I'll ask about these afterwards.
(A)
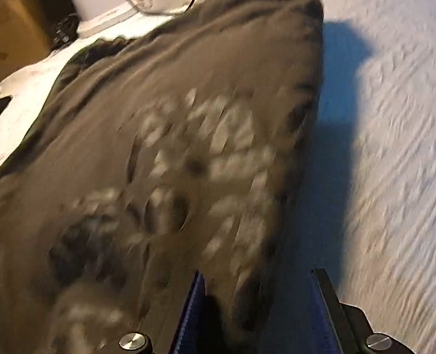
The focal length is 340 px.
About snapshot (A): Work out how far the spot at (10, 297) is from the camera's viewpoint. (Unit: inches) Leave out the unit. 6.1
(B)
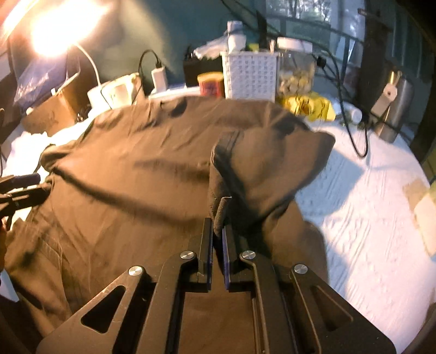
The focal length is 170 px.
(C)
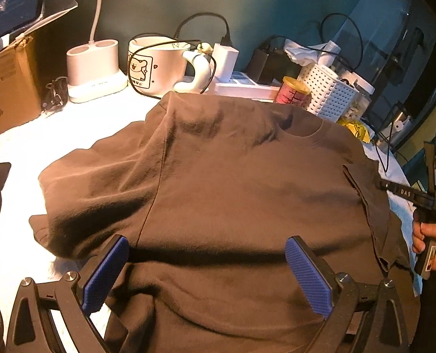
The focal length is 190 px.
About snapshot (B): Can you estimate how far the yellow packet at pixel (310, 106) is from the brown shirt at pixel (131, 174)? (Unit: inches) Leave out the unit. 11.9
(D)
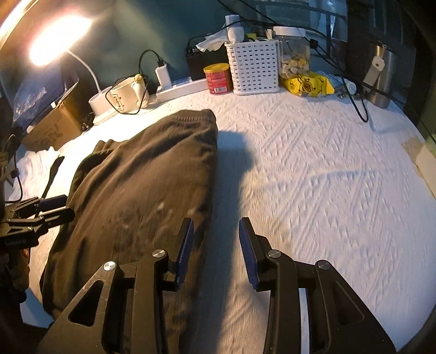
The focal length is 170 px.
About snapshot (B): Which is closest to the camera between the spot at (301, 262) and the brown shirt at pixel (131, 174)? spot at (301, 262)
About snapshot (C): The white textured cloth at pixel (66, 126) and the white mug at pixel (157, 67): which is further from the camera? white mug
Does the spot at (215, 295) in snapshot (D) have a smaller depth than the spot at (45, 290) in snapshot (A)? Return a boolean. true
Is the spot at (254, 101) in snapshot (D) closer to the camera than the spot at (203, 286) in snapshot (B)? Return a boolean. false
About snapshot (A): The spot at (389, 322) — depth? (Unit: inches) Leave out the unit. 4.6
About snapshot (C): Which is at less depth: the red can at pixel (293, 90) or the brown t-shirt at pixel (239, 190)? brown t-shirt
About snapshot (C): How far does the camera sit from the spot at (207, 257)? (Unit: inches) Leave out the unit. 4.9
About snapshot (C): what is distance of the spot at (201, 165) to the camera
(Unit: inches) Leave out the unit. 6.8
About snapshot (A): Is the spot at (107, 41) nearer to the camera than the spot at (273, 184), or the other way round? spot at (273, 184)
